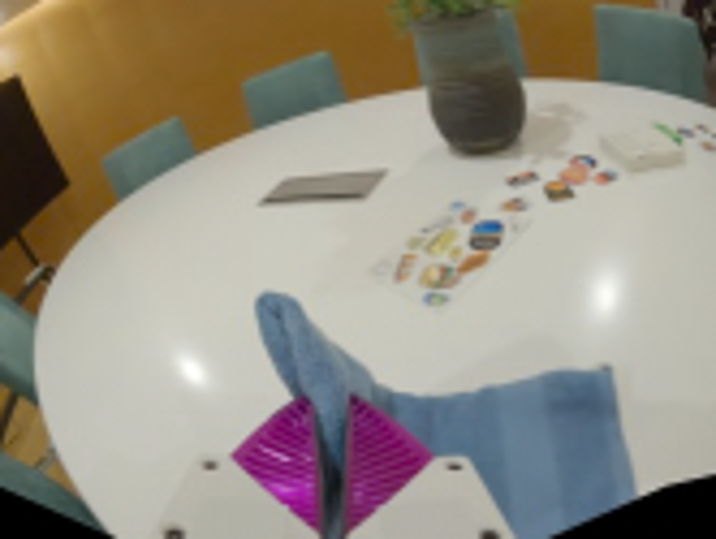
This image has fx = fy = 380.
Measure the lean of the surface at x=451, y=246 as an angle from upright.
88 degrees
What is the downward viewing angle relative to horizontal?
36 degrees
